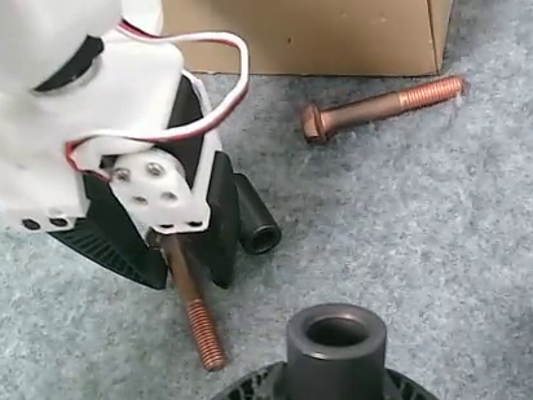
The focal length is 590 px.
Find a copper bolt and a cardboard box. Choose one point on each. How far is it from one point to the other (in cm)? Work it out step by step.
Copper bolt: at (320, 123), depth ~ 25.9 cm
Cardboard box: at (374, 26), depth ~ 24.8 cm
Difference in the image plane ~ 4.4 cm
Depth difference = 25.9 - 24.8 = 1.1 cm
Straight-line distance = sqrt(difference in the image plane**2 + depth difference**2) = sqrt(4.4**2 + 1.1**2) = 4.5 cm
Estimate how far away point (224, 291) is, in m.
0.253
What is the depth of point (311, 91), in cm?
28.5
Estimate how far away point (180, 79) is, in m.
0.187
